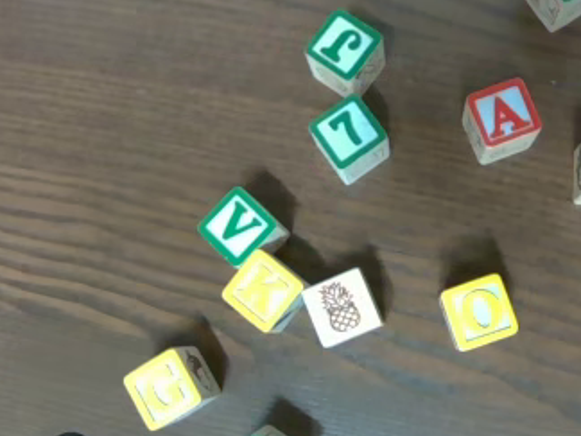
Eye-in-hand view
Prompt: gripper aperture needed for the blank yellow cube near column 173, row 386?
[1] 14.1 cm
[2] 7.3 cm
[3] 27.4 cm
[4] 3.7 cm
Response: 4

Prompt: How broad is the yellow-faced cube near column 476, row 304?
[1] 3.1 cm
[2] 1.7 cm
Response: 1

